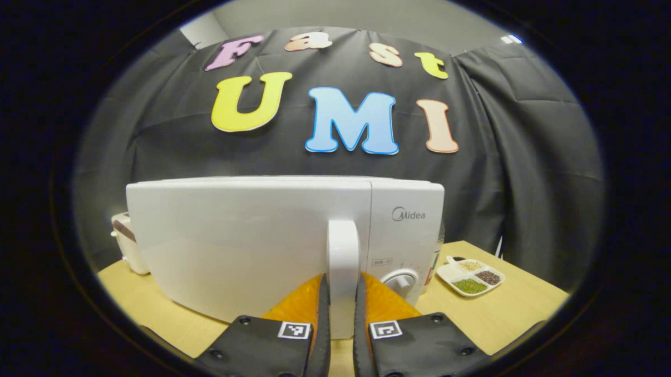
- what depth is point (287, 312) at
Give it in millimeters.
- 78 millimeters
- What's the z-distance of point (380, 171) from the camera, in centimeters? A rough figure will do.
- 65 centimeters
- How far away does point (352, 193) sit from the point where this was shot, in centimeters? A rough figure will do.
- 15 centimeters
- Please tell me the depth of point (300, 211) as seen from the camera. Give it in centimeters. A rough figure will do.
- 14 centimeters
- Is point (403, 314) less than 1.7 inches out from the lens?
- no
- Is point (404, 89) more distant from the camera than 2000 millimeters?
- no
